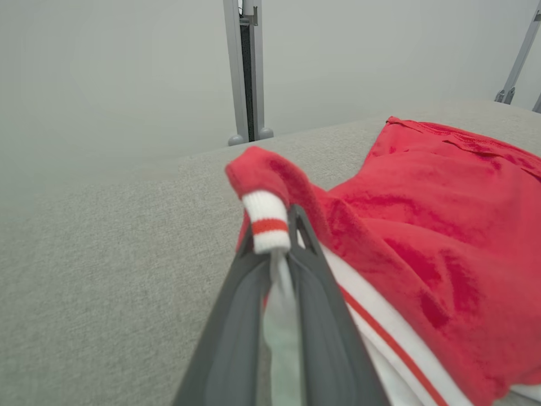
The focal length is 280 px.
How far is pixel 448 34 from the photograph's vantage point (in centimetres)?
78.1

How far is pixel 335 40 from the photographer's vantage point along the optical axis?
681mm

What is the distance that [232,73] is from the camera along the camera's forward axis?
0.633m

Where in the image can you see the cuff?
(267, 225)

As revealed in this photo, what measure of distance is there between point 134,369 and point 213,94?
599mm

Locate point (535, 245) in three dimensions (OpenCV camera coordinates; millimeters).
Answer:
(208, 33, 197)

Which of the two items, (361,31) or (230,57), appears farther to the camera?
(361,31)

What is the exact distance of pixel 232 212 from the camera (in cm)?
25.5

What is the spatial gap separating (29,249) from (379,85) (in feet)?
2.803

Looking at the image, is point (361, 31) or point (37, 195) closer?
point (37, 195)

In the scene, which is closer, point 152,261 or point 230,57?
point 152,261

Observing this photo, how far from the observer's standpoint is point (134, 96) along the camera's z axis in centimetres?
58.8

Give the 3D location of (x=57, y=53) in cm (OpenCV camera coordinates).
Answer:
(-37.8, -26.5, 50.7)

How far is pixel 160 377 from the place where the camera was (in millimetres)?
143

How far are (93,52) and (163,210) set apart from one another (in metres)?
0.444

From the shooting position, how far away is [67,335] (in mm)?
164

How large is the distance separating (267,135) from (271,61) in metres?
0.173

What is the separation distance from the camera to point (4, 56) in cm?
48.2
